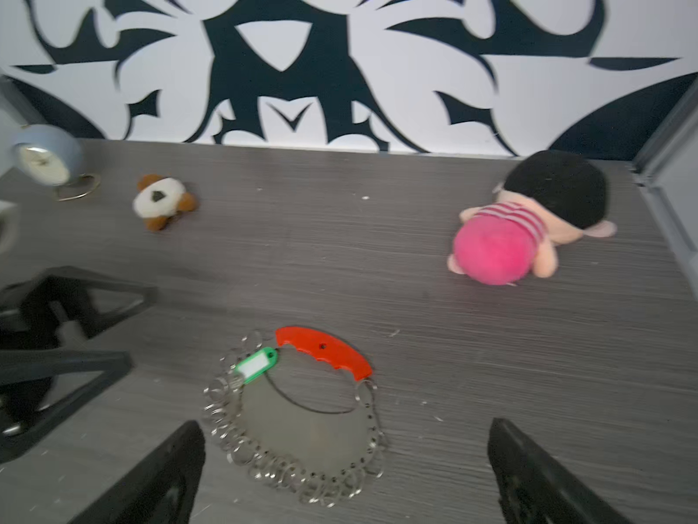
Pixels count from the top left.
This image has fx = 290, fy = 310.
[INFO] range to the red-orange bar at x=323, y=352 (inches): 12.7
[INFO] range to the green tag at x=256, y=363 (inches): 12.6
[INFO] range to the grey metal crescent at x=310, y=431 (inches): 11.2
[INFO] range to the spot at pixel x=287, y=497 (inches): 10.1
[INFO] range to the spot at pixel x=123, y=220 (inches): 18.6
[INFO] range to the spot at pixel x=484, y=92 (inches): 18.0
